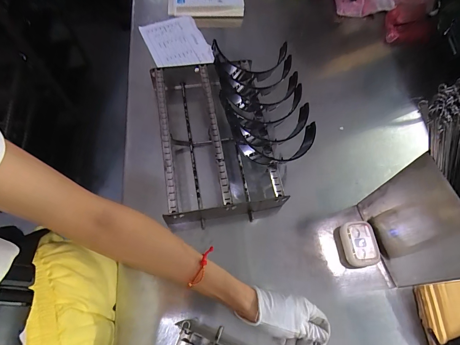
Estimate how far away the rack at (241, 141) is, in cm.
55.0
